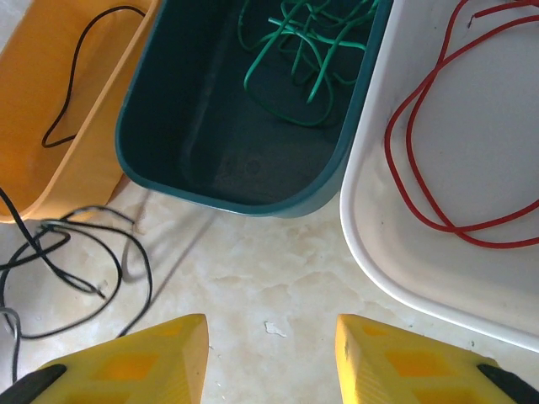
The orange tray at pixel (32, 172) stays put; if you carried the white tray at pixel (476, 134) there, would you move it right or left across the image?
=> left
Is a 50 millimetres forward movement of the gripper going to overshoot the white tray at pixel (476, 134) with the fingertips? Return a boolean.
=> false
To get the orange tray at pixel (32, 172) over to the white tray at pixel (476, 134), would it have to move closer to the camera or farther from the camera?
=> closer
